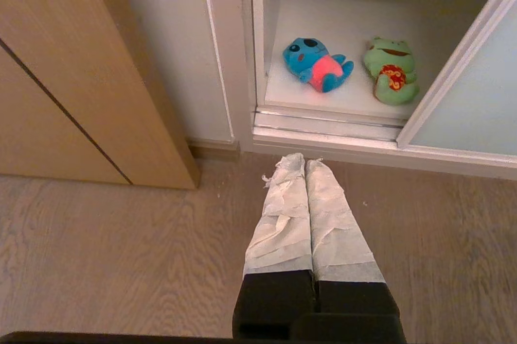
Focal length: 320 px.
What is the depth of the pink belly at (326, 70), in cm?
78.1
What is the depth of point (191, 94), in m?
0.635
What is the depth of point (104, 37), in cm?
36.2
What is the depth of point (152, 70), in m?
0.454
